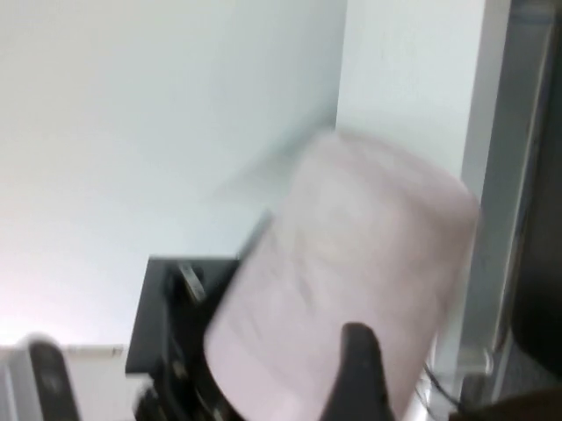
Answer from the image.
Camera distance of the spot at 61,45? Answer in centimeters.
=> About 103.9 centimeters.
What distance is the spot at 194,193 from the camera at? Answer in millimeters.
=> About 1174 millimeters.
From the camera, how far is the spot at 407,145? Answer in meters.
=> About 0.877 meters.
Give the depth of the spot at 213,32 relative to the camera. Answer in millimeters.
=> About 1089 millimeters.
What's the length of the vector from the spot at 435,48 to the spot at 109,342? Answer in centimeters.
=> About 93.6 centimeters.
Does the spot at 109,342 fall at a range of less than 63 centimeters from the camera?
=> No.
